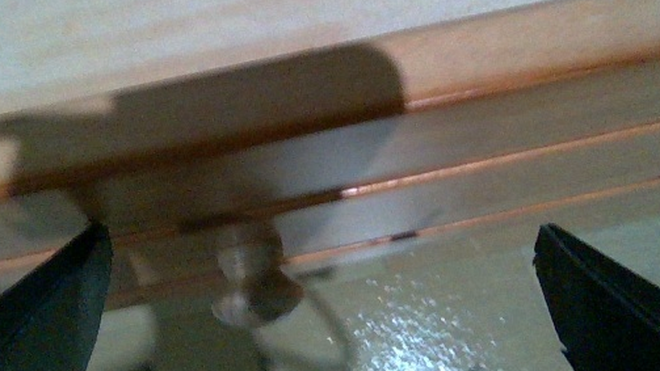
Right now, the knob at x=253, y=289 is 1.1 inches from the gripper tips.
